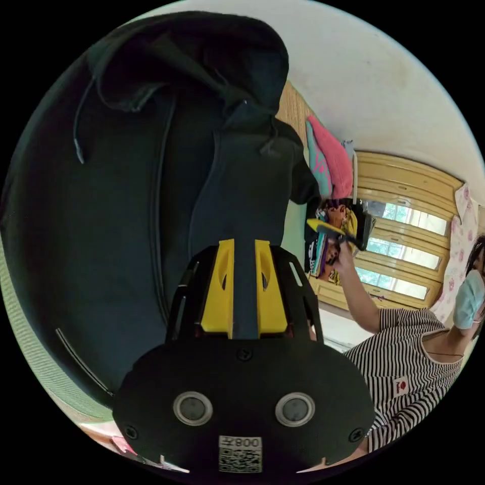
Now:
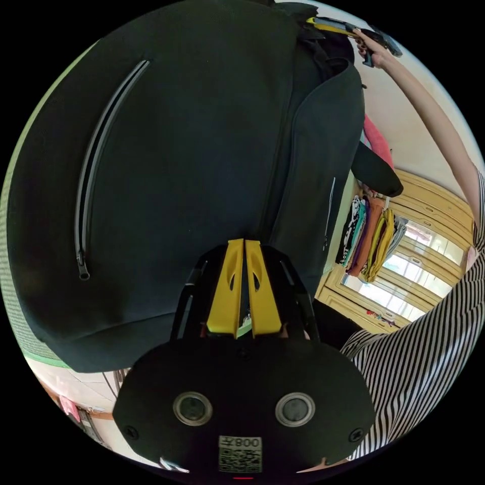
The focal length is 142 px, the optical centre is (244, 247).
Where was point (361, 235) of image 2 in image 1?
[325, 245]
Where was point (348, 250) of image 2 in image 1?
[314, 260]
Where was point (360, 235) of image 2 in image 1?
[323, 246]
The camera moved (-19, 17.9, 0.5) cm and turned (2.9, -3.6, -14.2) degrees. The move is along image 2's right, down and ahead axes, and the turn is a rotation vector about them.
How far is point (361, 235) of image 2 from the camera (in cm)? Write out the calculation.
Match in image 1: (325, 245)
Lens distortion: too large to triangulate
Depth by eye ≈ 58.0 cm
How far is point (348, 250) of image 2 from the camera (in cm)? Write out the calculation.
Match in image 1: (314, 260)
Lens distortion: too large to triangulate
Depth by eye ≈ 64.0 cm
